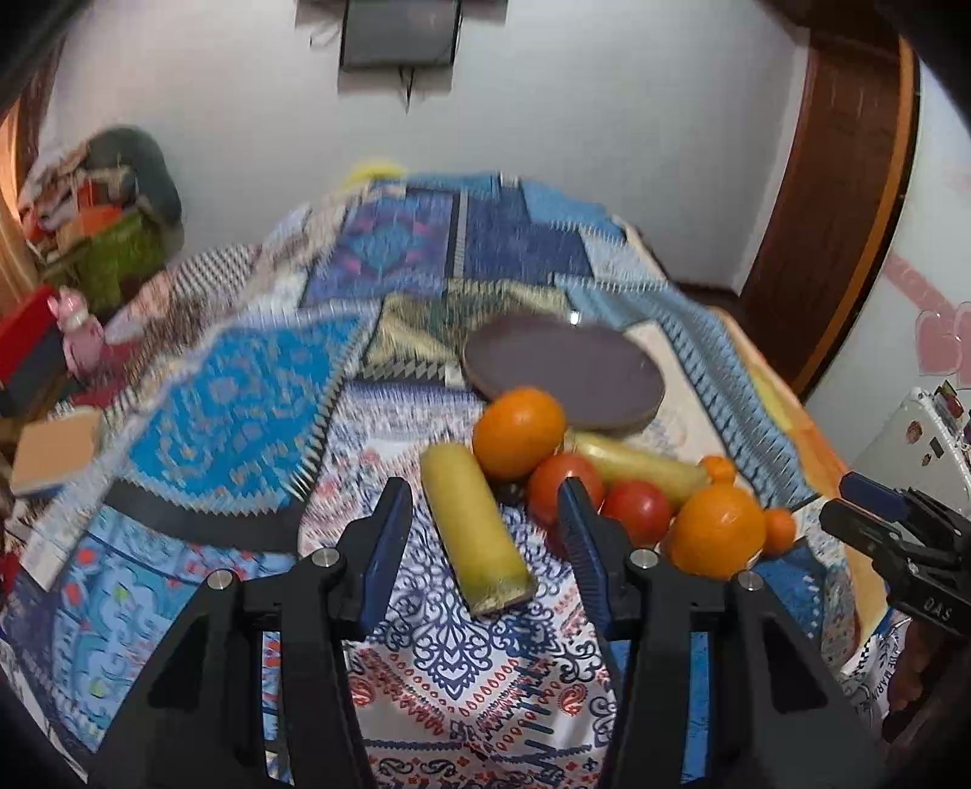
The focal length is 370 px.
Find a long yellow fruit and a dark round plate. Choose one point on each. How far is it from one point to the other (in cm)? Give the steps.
Long yellow fruit: at (493, 576), depth ≈ 16.2 cm
Dark round plate: at (608, 385), depth ≈ 33.8 cm
Difference in the image plane ≈ 14.5 cm
Depth difference = 33.8 − 16.2 = 17.6 cm
Straight-line distance = √(difference in the image plane² + depth difference²) = √(14.5² + 17.6²) = 22.8 cm
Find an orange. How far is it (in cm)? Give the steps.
Pixel: (524, 425)
Edge pixels: (480, 464), (555, 399)
Size in the image = √((555 − 480)² + (464 − 399)²) = 99 px
Real size ≈ 6.2 cm
Distance from the camera = focal length × real size / size in the image = 370 × 6.2 / 99 = 23.2 cm
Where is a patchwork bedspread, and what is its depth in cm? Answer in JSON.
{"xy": [264, 425], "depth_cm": 25.8}
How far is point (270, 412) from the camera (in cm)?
27.2
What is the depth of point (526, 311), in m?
0.408
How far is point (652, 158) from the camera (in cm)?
134.0
